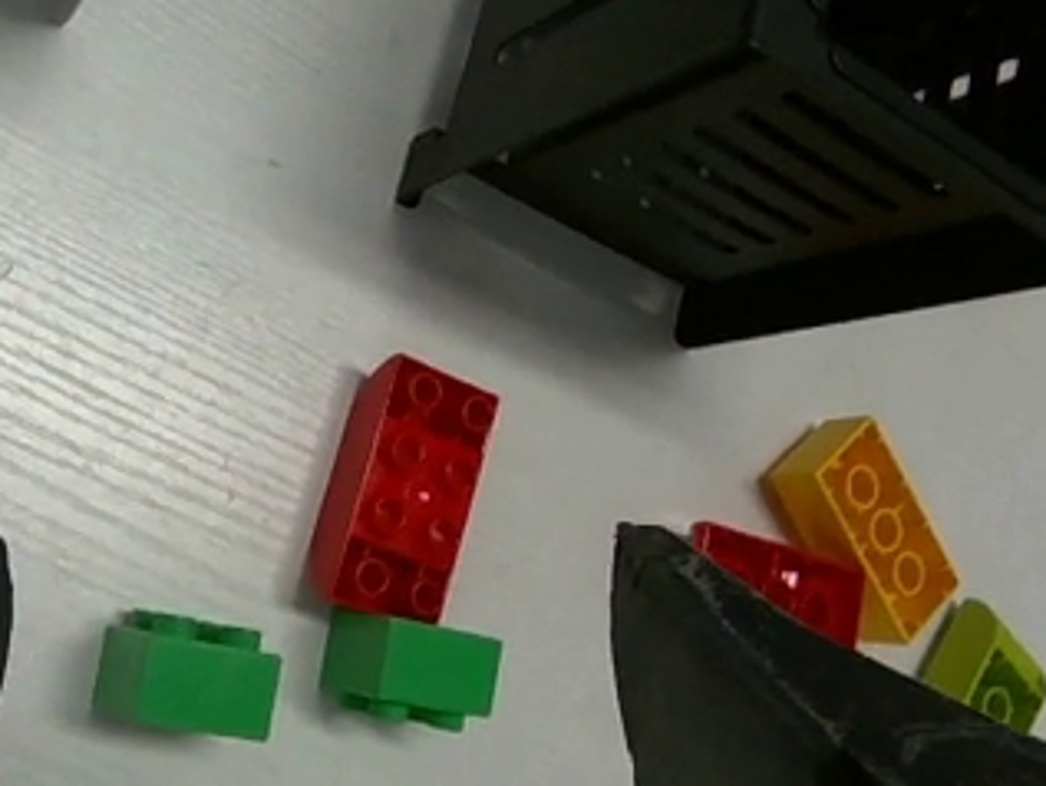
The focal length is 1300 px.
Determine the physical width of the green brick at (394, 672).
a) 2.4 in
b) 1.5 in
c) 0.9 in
c
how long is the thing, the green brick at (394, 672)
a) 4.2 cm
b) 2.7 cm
a
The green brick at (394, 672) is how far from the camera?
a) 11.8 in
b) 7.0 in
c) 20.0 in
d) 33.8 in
a
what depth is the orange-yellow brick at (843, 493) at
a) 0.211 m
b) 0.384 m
b
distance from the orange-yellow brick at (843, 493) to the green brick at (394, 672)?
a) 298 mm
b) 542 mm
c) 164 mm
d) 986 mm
c
